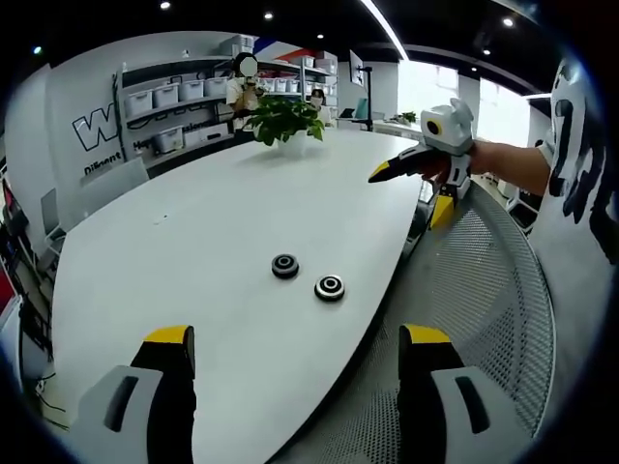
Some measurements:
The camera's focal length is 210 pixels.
> what depth is pixel (x=234, y=380) at
Answer in a sentence.
It's 18.7 centimetres away.
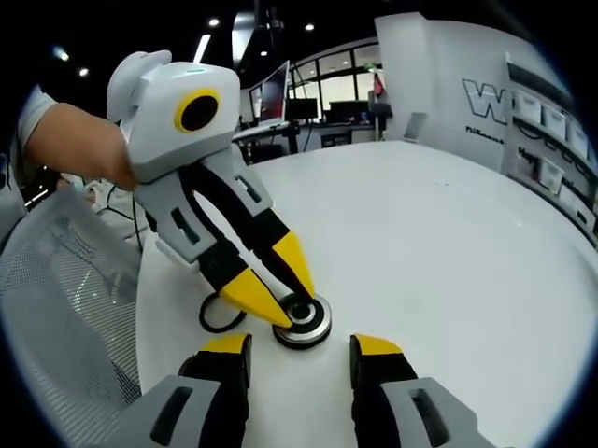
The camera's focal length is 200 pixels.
> what depth is pixel (x=391, y=115) at
Answer in a sentence.
It's 180.1 centimetres away.
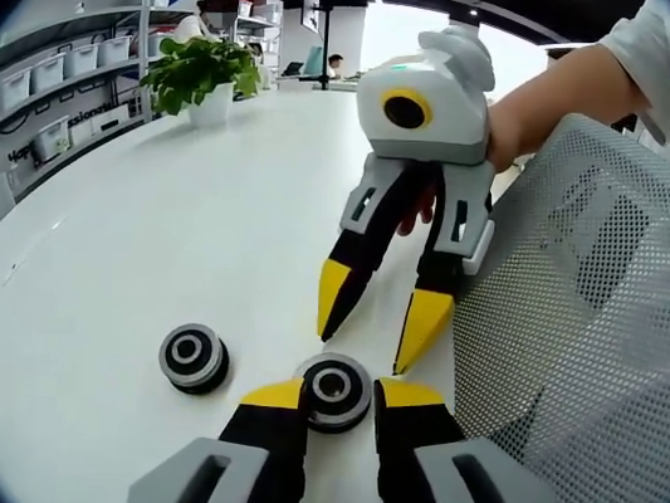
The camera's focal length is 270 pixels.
> what depth is pixel (x=469, y=45) at
Answer in a sentence.
It's 9.7 centimetres away.
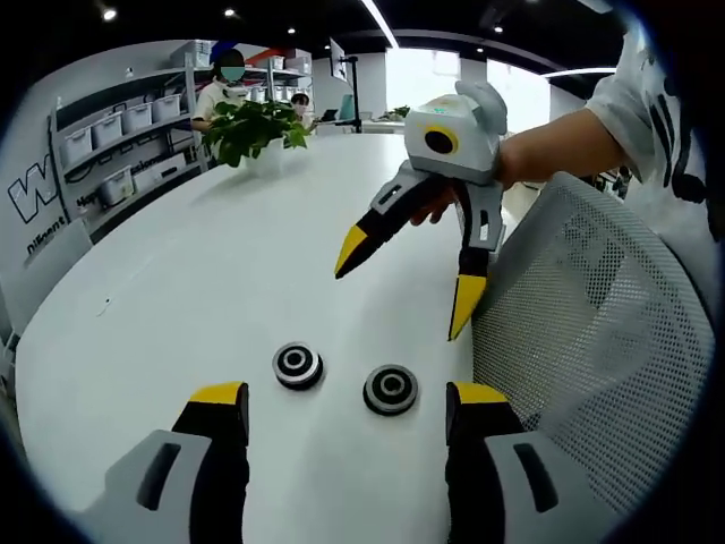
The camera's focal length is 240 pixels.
> what depth is pixel (x=331, y=180) at
Answer in a sentence.
It's 63.1 centimetres away.
